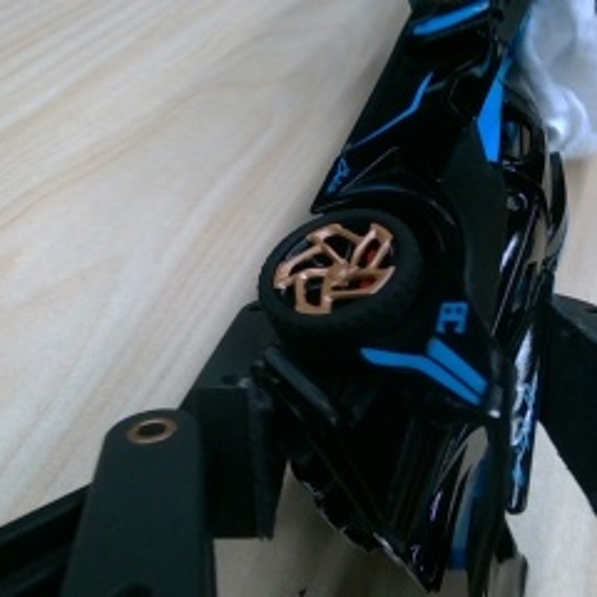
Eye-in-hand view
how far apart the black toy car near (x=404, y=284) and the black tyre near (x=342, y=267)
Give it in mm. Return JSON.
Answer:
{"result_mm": 10}
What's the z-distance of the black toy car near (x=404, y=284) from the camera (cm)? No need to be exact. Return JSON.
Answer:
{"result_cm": 8}
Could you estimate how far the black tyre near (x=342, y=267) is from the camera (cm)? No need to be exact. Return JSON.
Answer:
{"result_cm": 8}
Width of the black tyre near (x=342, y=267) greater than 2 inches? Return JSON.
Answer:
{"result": false}
